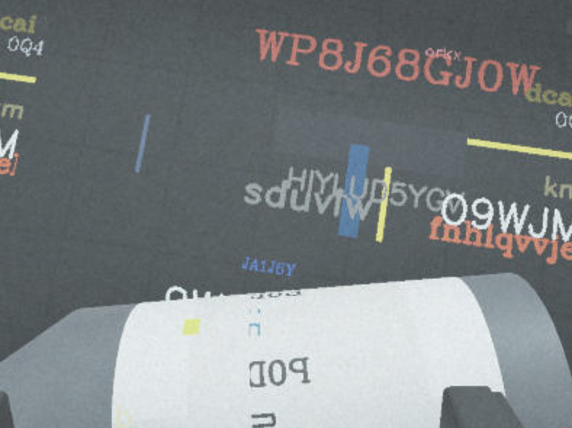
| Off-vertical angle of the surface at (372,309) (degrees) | 37 |
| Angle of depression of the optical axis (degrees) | 81 |
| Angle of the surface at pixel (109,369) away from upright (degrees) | 59 |
